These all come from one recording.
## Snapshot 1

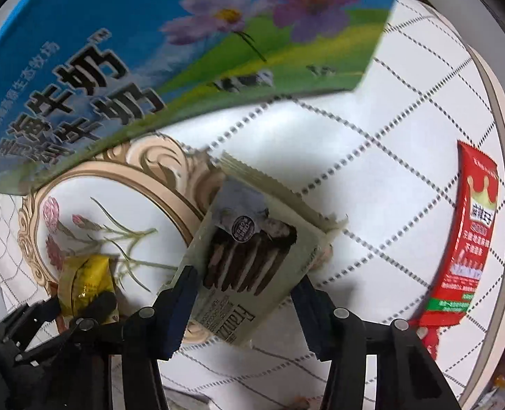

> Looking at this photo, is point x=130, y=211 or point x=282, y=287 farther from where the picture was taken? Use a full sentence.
Of point x=130, y=211 and point x=282, y=287, the camera is farther from point x=130, y=211.
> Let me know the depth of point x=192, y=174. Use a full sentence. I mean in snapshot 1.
The z-distance from the camera to point x=192, y=174 is 5.1 in.
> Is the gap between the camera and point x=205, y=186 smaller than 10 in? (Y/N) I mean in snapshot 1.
Y
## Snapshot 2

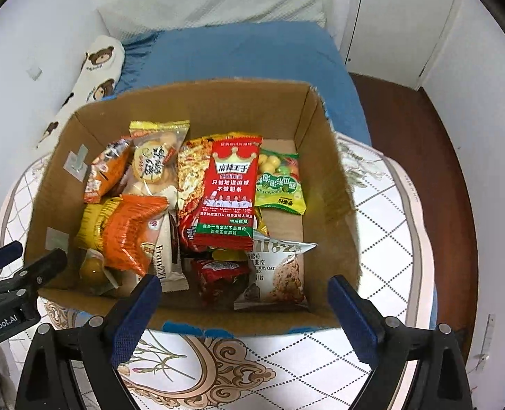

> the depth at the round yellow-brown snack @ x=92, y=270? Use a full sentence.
In this image, the depth of the round yellow-brown snack @ x=92, y=270 is roughly 8.6 in.
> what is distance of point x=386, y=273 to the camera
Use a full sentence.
Judging by eye, point x=386, y=273 is 9.9 in from the camera.
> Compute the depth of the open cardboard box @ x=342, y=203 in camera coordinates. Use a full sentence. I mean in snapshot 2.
The camera is separated from the open cardboard box @ x=342, y=203 by 7.7 in.
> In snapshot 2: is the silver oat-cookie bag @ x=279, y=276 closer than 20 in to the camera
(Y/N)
Y
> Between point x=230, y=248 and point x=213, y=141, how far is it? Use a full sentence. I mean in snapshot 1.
Going straight from point x=213, y=141 to point x=230, y=248 covers 2.6 in.
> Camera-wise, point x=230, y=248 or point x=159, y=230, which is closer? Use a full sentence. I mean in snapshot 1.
Of point x=230, y=248 and point x=159, y=230, the one in front from the camera's view is point x=230, y=248.
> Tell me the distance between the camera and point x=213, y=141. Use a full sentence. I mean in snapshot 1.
The distance between the lens and point x=213, y=141 is 5.0 in.
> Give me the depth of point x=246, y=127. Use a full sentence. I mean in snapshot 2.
The distance from the camera to point x=246, y=127 is 12.2 in.
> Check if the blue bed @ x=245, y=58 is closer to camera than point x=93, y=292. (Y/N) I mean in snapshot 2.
N
